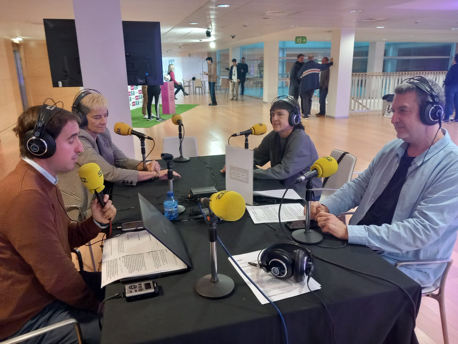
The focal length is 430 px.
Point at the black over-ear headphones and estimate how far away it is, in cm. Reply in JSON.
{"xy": [40, 134], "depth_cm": 132.5}
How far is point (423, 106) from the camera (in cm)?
155.5
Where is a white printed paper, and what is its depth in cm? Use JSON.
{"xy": [270, 280], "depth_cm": 125.1}
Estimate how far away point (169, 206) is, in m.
1.663
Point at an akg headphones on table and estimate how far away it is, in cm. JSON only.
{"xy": [287, 261], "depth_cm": 122.0}
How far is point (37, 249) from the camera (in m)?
1.250
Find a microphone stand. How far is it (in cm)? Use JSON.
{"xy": [214, 279], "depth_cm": 121.2}
